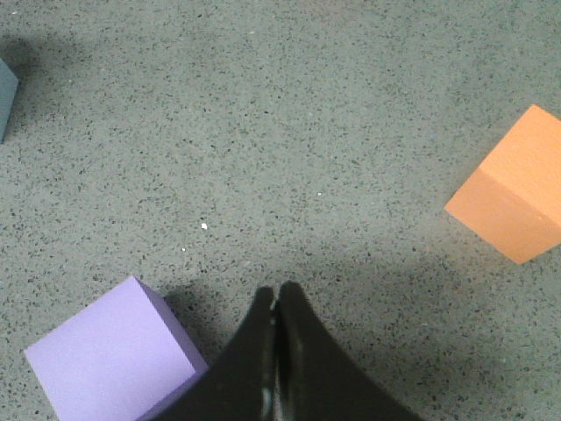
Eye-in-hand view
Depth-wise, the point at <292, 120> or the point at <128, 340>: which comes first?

point at <128, 340>

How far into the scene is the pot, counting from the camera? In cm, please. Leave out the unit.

Not found.

